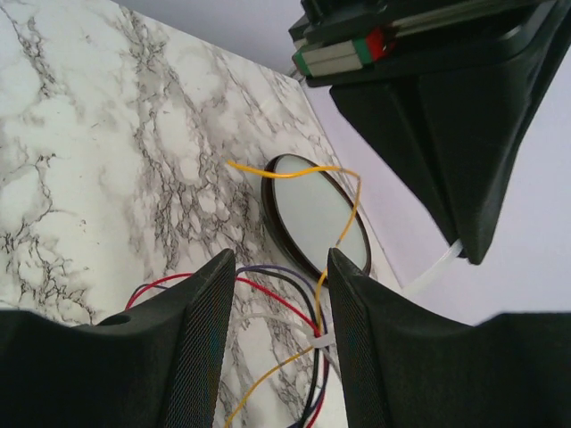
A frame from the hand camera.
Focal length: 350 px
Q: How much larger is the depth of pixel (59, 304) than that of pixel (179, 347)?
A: about 16.1 centimetres
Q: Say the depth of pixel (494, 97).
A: about 7.4 centimetres
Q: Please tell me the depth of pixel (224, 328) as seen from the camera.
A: about 12.6 centimetres
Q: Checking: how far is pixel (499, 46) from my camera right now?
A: about 6.6 centimetres
